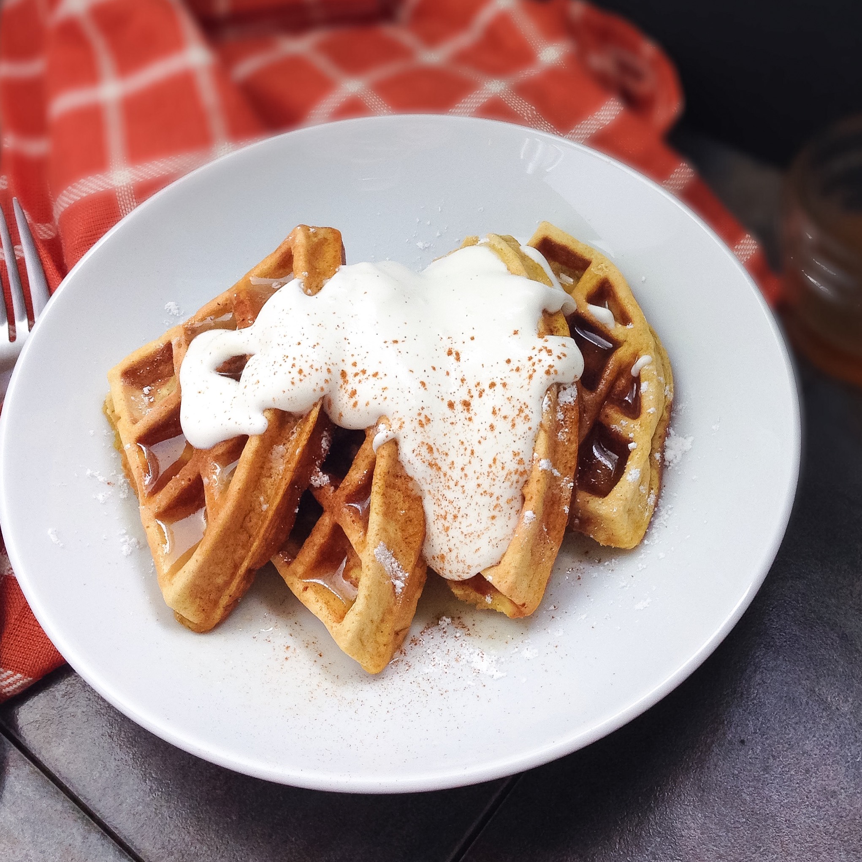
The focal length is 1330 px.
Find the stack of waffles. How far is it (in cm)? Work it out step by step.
Location: (368, 489)
Endpoints: (139, 507), (670, 407)
Size in the image = √((670 − 139)² + (507 − 407)²) = 540 px
Real size ≈ 15.7 cm
Distance = focal length × real size / size in the image = 1330 × 15.7 / 540 = 38.7 cm
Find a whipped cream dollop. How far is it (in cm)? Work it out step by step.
Location: (410, 380)
Endpoints: (196, 339), (541, 411)
Size in the image = √((541 − 196)² + (411 − 339)²) = 352 px
Real size ≈ 10.0 cm
Distance = focal length × real size / size in the image = 1330 × 10.0 / 352 = 37.8 cm
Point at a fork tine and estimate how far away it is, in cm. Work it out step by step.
Location: (31, 262)
Endpoints: (16, 197), (42, 312)
Size in the image = √((42 − 16)² + (312 − 197)²) = 118 px
Real size ≈ 4.1 cm
Distance = focal length × real size / size in the image = 1330 × 4.1 / 118 = 46.2 cm
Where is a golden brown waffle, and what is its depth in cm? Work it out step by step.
Location: (233, 473)
Endpoints: (181, 622), (302, 225)
Size in the image = √((302 − 181)² + (622 − 225)²) = 415 px
Real size ≈ 12.1 cm
Distance = focal length × real size / size in the image = 1330 × 12.1 / 415 = 38.8 cm
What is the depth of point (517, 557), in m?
0.37
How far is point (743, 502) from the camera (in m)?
0.38
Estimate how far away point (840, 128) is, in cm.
52.8
